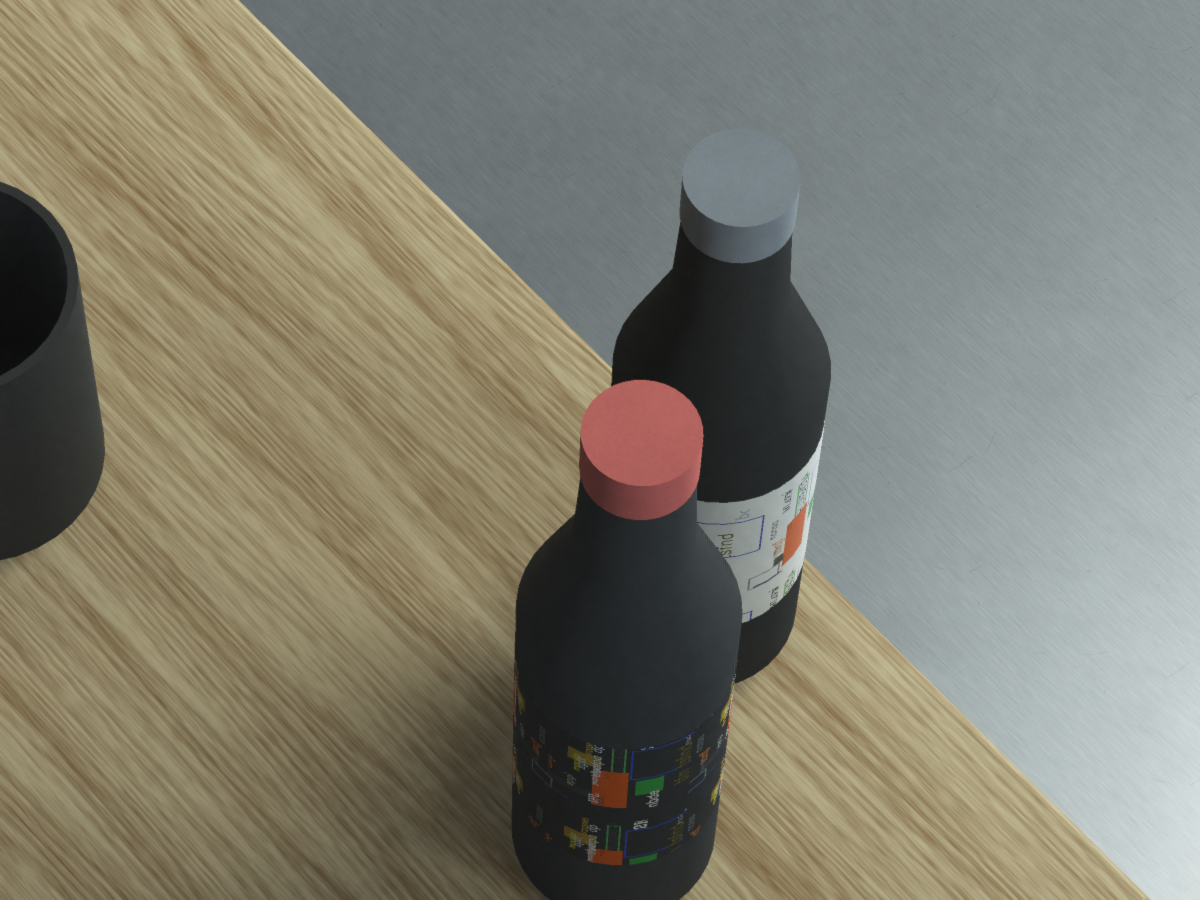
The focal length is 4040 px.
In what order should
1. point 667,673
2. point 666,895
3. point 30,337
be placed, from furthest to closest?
point 30,337 → point 666,895 → point 667,673

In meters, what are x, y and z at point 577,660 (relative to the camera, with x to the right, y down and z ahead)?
(-0.006, 0.054, 1.044)

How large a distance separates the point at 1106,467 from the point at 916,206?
18.4cm

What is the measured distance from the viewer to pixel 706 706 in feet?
3.504

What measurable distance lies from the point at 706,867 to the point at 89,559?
211 mm

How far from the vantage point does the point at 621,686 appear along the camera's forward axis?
1046mm

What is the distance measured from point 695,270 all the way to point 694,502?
6.9 cm

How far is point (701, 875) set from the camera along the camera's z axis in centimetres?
117.8

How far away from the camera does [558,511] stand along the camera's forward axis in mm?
1238

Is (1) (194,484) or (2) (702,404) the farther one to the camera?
(1) (194,484)

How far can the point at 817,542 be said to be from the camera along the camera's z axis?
205.8 centimetres

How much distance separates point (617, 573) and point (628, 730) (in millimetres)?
61

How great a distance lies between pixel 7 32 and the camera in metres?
1.321

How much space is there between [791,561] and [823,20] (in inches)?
43.03

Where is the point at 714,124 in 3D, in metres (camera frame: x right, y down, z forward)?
(0.062, -0.176, 2.185)

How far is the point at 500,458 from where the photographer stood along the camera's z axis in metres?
1.247

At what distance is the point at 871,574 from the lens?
2050mm

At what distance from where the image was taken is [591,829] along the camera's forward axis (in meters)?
1.118

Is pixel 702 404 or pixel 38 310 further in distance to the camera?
pixel 38 310

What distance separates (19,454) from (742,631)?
0.217 meters

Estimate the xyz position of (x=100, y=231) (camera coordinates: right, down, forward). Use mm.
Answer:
(-159, -69, 1284)

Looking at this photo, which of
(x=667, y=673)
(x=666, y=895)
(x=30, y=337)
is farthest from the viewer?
(x=30, y=337)

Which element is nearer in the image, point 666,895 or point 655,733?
point 655,733
